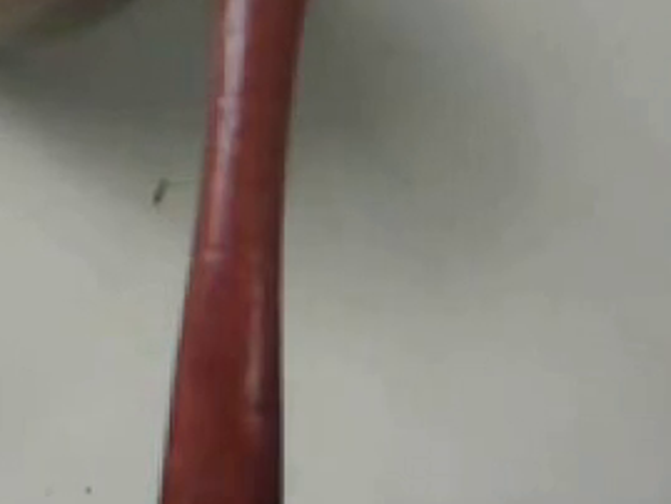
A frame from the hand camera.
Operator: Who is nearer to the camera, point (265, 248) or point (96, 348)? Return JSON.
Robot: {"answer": "point (265, 248)"}
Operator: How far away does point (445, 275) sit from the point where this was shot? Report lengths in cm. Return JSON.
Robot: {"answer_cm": 25.9}
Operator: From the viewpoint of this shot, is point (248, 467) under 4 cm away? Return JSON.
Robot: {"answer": false}
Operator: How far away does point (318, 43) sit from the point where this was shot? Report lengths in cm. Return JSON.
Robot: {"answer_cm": 24.6}
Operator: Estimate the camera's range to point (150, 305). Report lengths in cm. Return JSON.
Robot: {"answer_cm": 23.6}
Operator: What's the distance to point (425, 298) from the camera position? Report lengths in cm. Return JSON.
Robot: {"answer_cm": 25.8}
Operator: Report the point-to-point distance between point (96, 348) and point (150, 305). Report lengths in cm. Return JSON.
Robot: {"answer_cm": 1.3}
